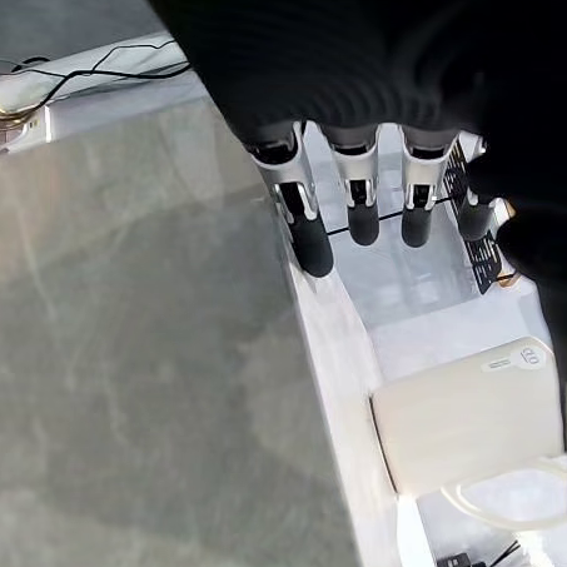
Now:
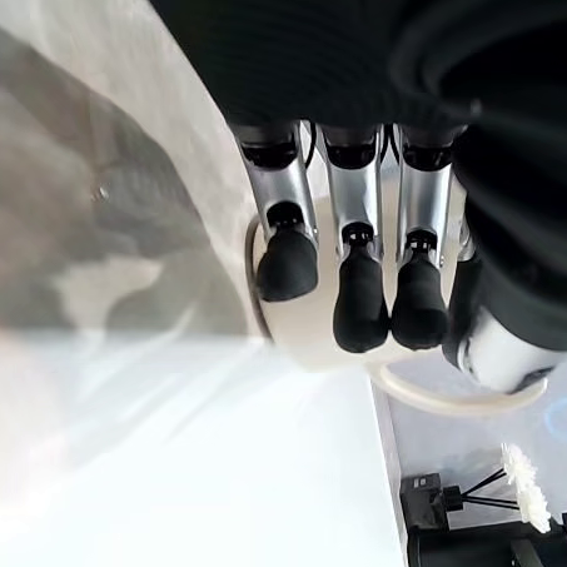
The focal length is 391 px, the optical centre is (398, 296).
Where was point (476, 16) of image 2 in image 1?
on the gripper
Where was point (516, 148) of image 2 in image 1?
on the gripper
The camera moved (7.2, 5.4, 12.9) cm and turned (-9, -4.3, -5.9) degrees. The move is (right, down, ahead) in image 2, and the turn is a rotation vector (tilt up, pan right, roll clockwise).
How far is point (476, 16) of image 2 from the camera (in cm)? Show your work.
In image 1: it moves with the camera, so can't triangulate
Estimated depth ≈ 4.5 cm
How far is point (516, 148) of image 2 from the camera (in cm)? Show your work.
In image 1: it moves with the camera, so can't triangulate
Estimated depth ≈ 5.8 cm
